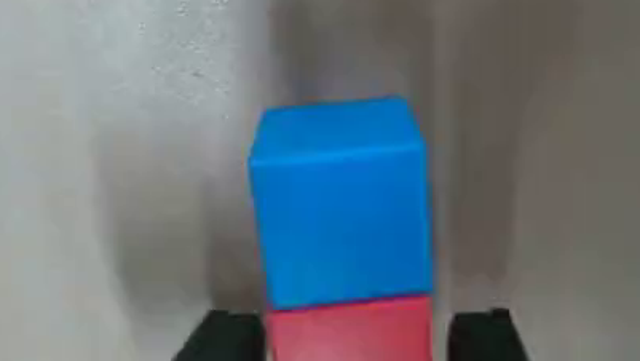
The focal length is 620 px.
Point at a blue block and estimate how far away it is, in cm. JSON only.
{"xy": [335, 170], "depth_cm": 12.1}
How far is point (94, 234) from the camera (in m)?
0.156
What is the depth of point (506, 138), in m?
0.160
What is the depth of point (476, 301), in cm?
17.3
